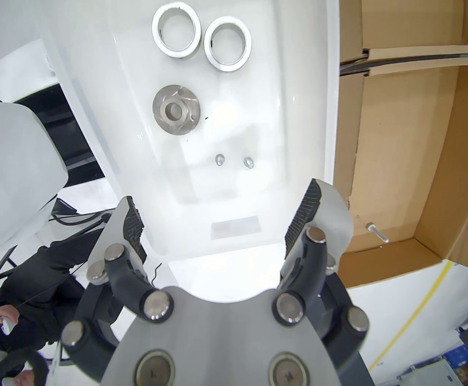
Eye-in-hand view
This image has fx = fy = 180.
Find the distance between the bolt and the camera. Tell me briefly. Looks like 28 centimetres.
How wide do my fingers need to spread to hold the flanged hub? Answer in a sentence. I'd put it at 5 centimetres.
